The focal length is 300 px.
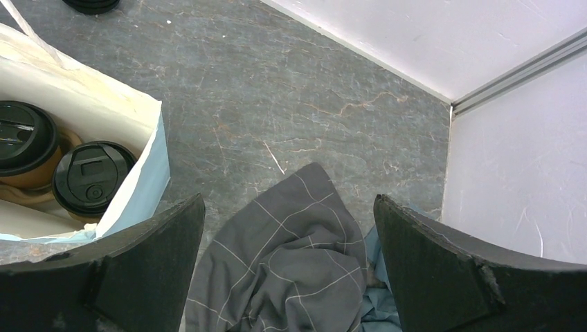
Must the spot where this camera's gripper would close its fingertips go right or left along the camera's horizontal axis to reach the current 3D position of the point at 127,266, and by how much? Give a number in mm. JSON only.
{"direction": "left", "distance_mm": 43}

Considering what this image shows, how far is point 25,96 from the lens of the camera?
312 mm

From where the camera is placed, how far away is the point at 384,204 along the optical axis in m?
0.134

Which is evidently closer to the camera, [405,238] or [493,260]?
[493,260]

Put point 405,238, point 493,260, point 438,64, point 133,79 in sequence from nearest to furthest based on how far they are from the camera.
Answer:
point 493,260 → point 405,238 → point 133,79 → point 438,64

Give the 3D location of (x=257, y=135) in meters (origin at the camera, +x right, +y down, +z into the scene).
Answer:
(-0.062, -0.055, 0.531)

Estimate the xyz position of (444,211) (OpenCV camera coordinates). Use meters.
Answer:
(0.324, 0.096, 0.632)

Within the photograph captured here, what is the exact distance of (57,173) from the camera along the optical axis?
1.041 ft

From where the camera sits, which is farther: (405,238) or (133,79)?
(133,79)

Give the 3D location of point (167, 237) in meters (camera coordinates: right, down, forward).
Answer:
(-0.044, 0.025, 0.105)

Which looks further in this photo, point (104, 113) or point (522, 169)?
point (522, 169)

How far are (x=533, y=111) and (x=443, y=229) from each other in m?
0.635

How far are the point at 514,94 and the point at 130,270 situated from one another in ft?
2.494

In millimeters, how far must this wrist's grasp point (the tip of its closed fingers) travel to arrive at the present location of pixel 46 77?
252

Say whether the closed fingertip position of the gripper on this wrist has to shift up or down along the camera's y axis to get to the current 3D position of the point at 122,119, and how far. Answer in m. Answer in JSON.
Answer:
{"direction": "up", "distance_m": 0.062}

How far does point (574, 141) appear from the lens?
47.5 cm

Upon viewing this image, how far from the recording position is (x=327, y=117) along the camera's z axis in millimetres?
591

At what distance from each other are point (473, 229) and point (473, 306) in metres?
0.610

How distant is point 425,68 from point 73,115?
67.8 cm

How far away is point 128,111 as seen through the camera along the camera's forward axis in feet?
0.848

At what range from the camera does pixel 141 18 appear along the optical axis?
1.700 feet

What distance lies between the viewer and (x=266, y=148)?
1.738 ft

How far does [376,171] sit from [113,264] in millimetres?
565

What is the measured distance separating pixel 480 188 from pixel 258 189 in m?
0.451

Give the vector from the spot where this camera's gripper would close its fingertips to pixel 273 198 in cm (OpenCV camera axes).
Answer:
(-3.0, 3.6, 34.6)

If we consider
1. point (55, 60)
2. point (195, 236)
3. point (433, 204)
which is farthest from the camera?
point (433, 204)

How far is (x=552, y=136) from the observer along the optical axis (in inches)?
20.18
